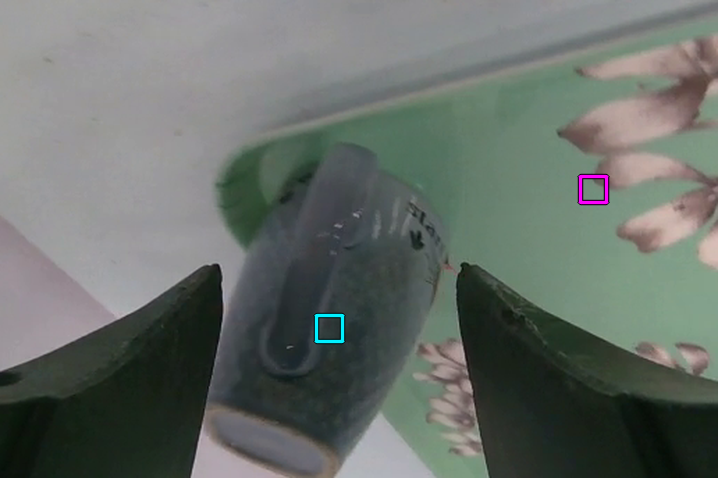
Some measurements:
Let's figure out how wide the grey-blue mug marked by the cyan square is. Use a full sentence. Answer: The true width of the grey-blue mug marked by the cyan square is 6.0 cm.
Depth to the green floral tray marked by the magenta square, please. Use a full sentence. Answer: The picture puts the green floral tray marked by the magenta square at a depth of 16.5 cm.
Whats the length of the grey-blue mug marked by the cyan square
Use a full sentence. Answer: The estimated length of the grey-blue mug marked by the cyan square is 10.0 cm.
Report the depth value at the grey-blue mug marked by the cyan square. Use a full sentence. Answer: Seen from the camera, the grey-blue mug marked by the cyan square lies at a depth of 14.9 cm.
